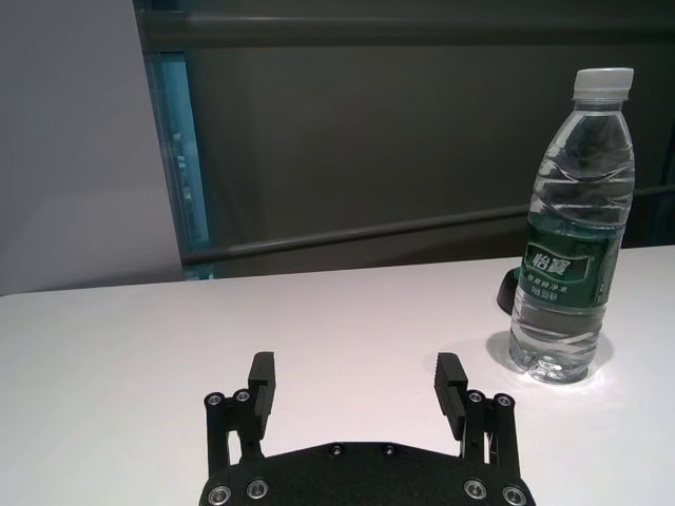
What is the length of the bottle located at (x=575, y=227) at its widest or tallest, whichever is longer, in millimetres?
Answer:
232mm.
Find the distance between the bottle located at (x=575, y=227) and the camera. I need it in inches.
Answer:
11.0in.
